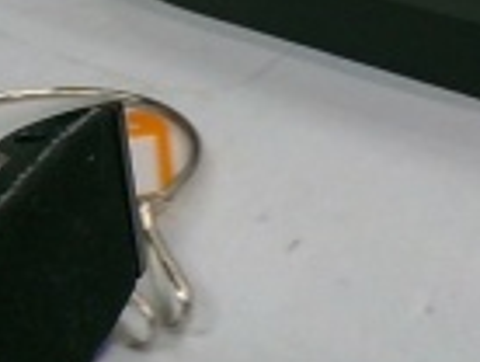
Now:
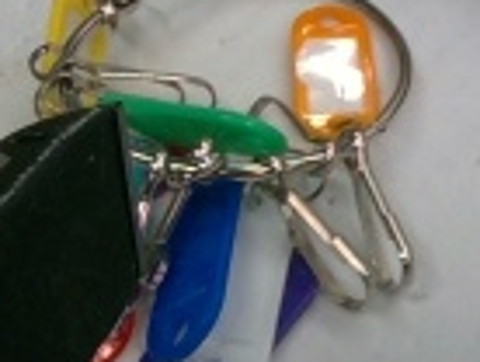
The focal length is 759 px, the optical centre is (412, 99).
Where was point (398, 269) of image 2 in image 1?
[179, 309]
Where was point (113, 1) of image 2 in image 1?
out of view
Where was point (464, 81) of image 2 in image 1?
[249, 159]
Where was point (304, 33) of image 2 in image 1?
hidden
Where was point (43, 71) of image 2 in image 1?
out of view
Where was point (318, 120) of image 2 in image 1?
hidden
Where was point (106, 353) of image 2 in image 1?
out of view
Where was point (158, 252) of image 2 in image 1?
out of view
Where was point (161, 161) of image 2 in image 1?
out of view
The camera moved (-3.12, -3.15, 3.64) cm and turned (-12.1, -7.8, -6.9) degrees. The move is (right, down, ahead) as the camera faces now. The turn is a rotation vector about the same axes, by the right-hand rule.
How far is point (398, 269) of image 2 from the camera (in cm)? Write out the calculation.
Same point in image 1: (179, 309)
Lens distortion: small
With the camera's turn undone = (179, 309) rotated by (12.1, 7.8, 6.9) degrees = (281, 118)
Parallax in y = 118 - 269 = -151 px
Pixels from centre = 118 - 99 = 19 px
Depth = (focal length * move down - pixels from centre * move ahead) / parallax = (759 * (-3.15) - 19 * 3.64) / (-151) = (-2390.85 - 69.16) / (-151) = -2460.01 / (-151) = 16.3 cm
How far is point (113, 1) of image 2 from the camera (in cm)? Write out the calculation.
Same point in image 1: out of view, so can't triangulate
Estimated depth ≈ 20.0 cm
